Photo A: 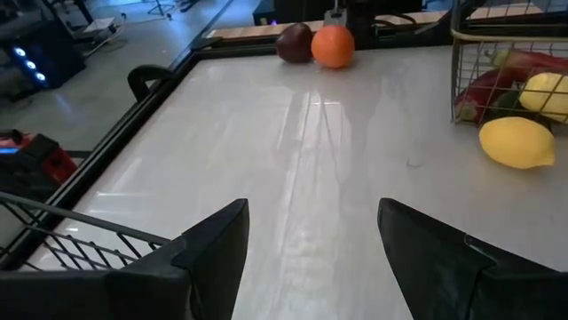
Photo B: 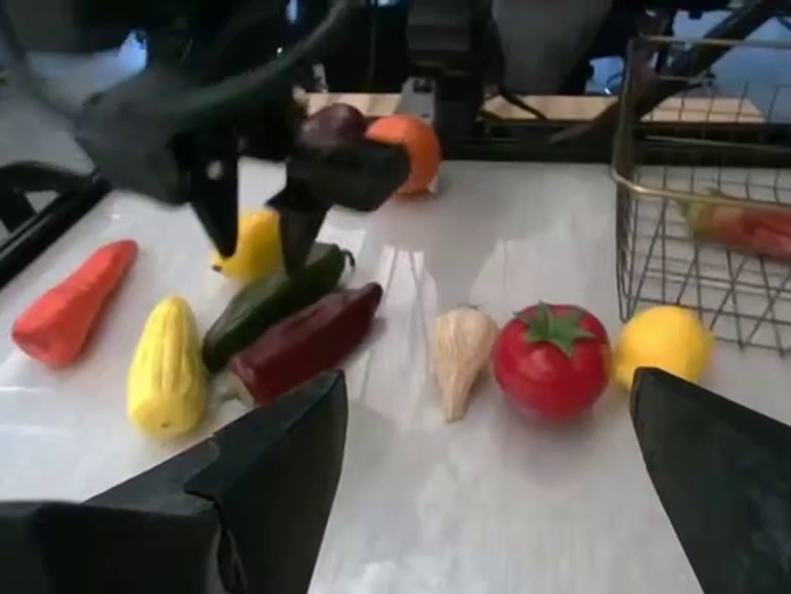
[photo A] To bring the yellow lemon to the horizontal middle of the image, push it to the left.
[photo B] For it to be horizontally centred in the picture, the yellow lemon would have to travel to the left.
